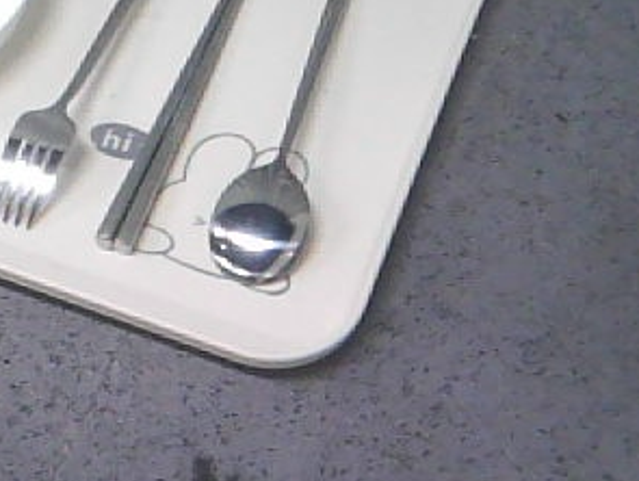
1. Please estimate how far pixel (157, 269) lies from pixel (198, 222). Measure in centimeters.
About 2.8 centimeters
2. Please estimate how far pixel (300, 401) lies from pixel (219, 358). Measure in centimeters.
About 3.2 centimeters
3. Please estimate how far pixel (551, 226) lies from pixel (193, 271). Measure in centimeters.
About 13.8 centimeters
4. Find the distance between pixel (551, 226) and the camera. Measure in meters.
About 0.422 meters
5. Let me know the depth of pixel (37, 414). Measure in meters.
About 0.346 meters
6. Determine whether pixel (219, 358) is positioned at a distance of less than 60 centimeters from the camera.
Yes
